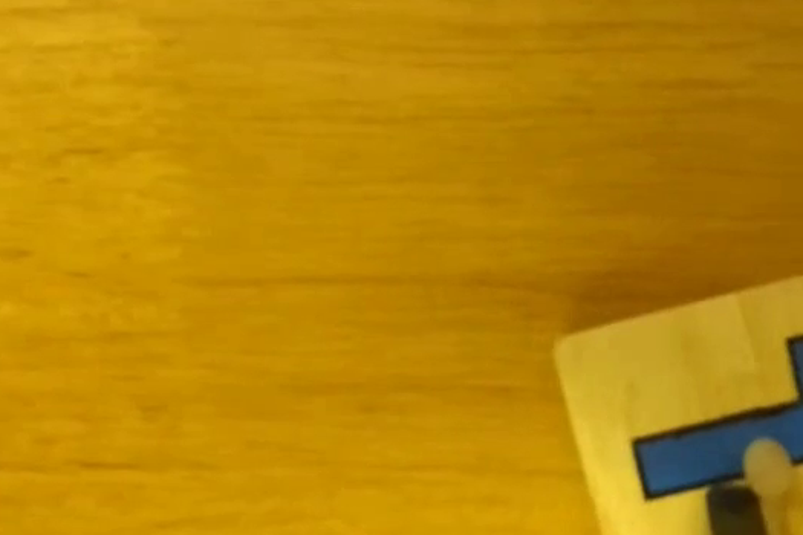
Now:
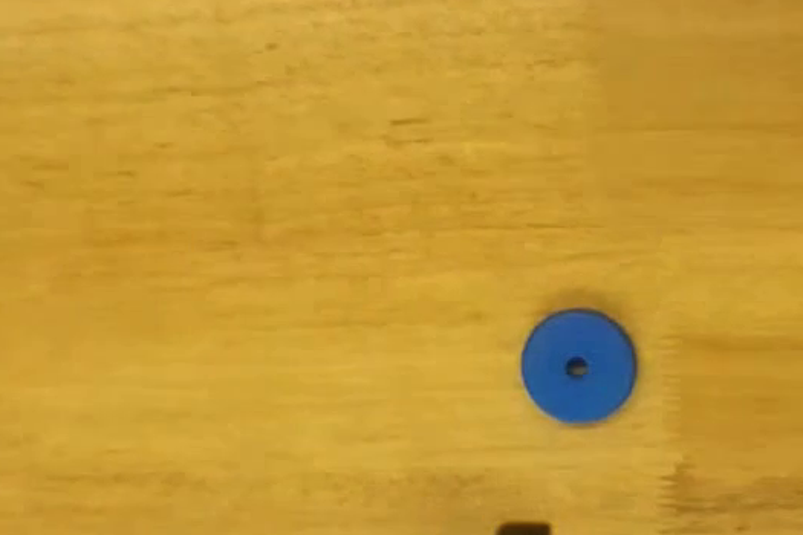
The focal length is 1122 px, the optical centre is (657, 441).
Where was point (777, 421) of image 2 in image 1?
out of view
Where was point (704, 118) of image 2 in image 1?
[401, 265]
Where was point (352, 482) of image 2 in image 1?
out of view
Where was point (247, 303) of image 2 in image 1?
out of view
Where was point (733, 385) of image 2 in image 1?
out of view
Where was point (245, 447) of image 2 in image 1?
out of view
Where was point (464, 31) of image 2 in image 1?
out of view
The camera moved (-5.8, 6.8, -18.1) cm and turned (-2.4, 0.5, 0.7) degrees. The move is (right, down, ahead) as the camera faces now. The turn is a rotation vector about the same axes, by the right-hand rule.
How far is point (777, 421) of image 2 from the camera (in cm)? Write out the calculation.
Match in image 1: out of view, so can't triangulate
Depth ≈ 37.9 cm
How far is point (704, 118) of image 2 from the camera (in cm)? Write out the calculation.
Match in image 1: (401, 265)
Lens distortion: small
Without the rotation = (401, 265) rotated by (2.4, -0.5, -0.7) degrees = (386, 219)
Shift in x = 386 - 704 = -318 px
Pixels from centre = 386 - 657 = -271 px
Depth = (focal length × move right - pixels from centre × move ahead) / shift = (1122 × (-5.8) - (-271) × (-18.1)) / (-318) = (-6507.6 - 4905.1) / (-318) = -11412.7 / (-318) = 35.9 cm
